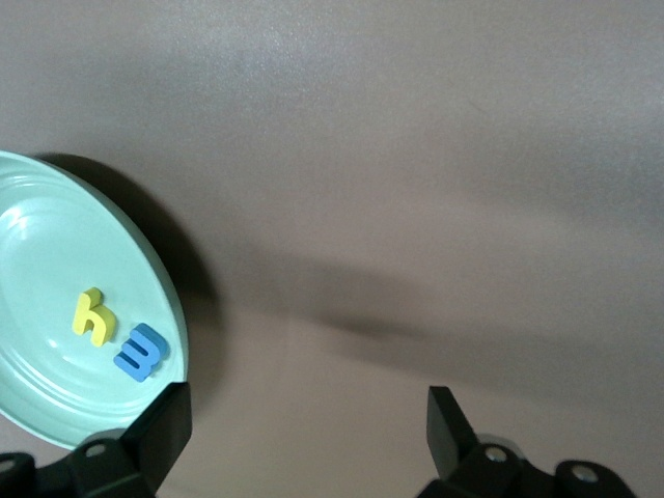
horizontal and vertical fingertip correction for the plate at 70,243: Left by 15.1 centimetres and up by 6.1 centimetres
the plate at 70,243 distance from lens: 24.3 centimetres
